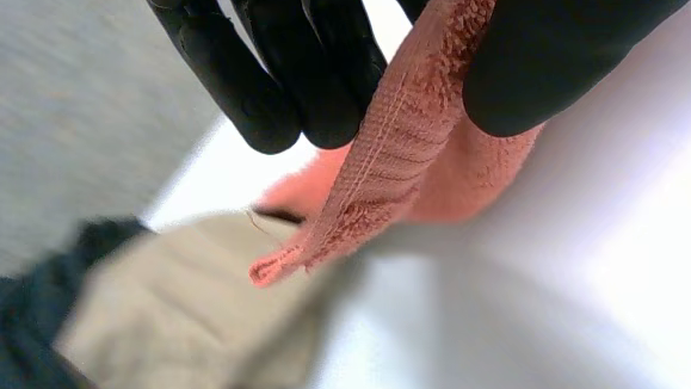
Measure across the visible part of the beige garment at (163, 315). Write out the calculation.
Physical span: about 14.9 cm
Opposite edges: (80, 296), (315, 352)
Span in the image = sqrt((315 - 80)^2 + (352 - 296)^2) = 242 px
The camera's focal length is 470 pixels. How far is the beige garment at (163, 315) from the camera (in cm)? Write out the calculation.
Depth = focal length * physical span / span in the image = 470 * 14.9 / 242 = 28.9 cm
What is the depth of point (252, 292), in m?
0.29
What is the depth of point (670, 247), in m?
0.22
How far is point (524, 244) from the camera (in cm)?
25.8
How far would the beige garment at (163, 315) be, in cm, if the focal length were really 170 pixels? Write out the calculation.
Depth = focal length * physical span / span in the image = 170 * 14.9 / 242 = 10.5 cm
